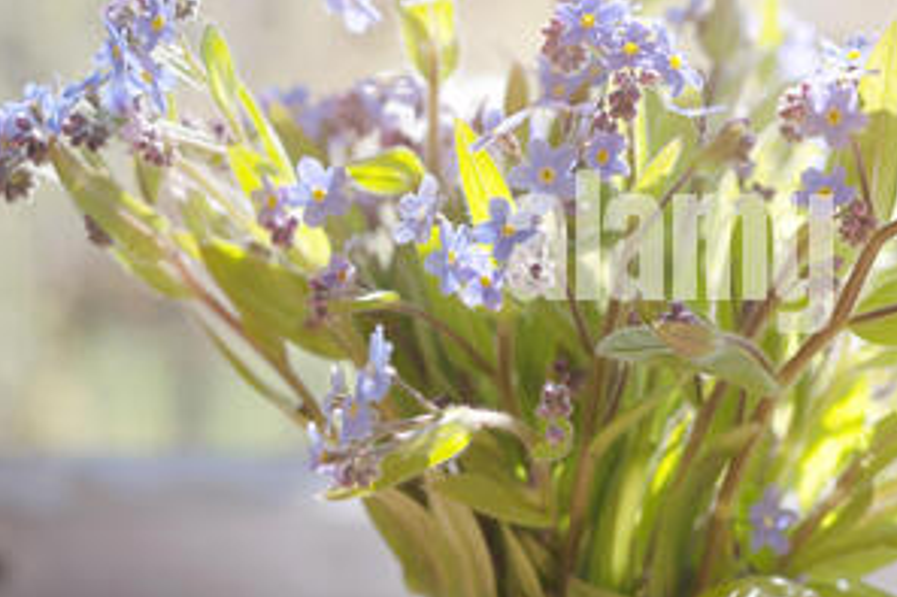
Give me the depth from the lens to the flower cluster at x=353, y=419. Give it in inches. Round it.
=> Approx. 14 inches
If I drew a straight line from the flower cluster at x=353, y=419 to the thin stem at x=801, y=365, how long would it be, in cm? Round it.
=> Approx. 8 centimeters
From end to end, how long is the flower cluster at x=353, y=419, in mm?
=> Approx. 27 millimeters
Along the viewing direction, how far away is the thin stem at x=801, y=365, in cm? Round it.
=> Approx. 39 centimeters
